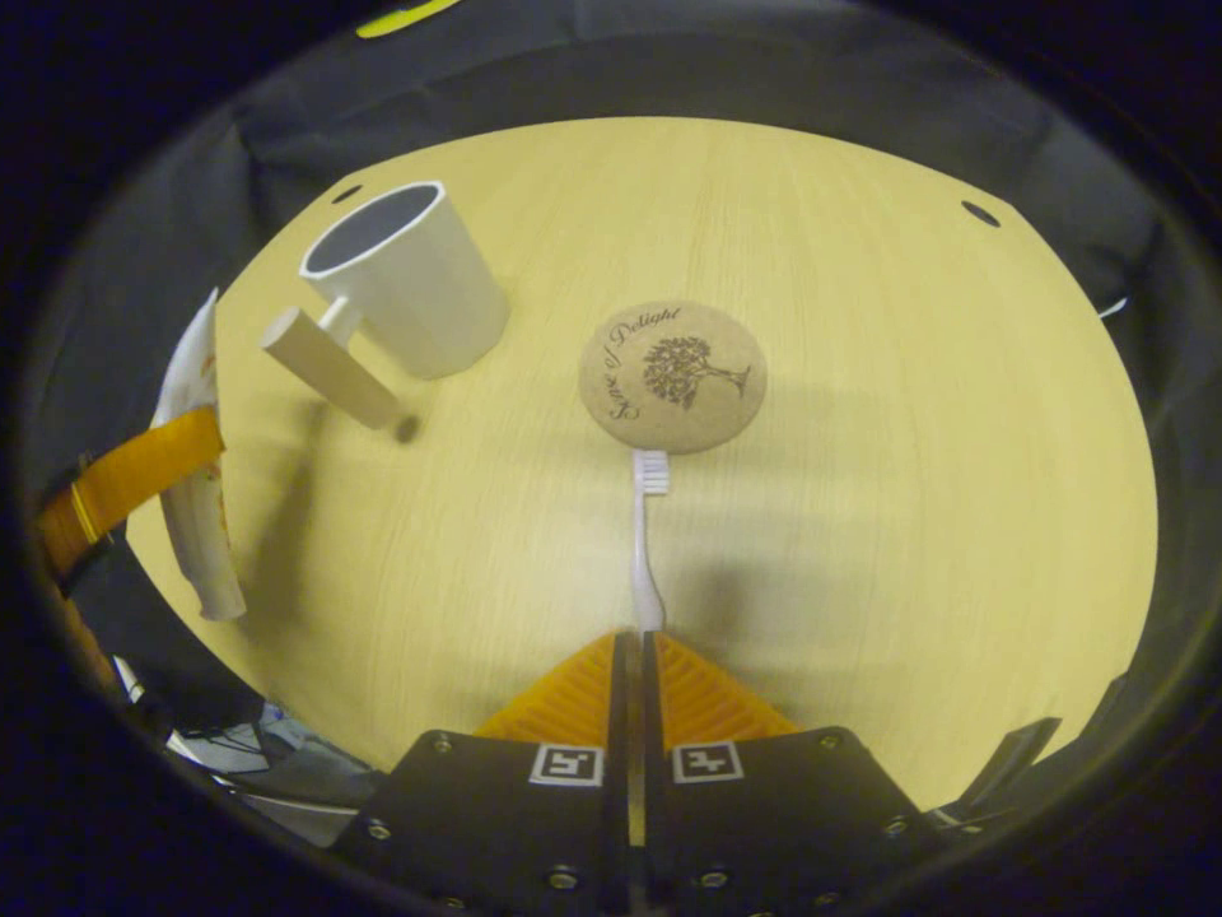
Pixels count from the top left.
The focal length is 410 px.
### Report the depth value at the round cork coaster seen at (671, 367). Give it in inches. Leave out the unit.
6.6

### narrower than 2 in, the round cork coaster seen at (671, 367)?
No

